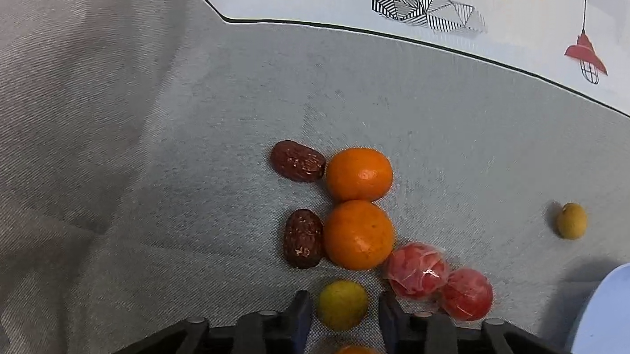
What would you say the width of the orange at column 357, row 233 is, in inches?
About 1.5 inches.
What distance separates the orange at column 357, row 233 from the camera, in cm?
Maybe 16.8 centimeters.
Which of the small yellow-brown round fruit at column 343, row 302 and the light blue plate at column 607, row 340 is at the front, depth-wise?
The small yellow-brown round fruit is nearer the lens.
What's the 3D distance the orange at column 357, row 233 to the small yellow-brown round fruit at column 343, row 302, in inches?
1.4 inches
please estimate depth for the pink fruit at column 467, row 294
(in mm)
I'd estimate 170 millimeters.
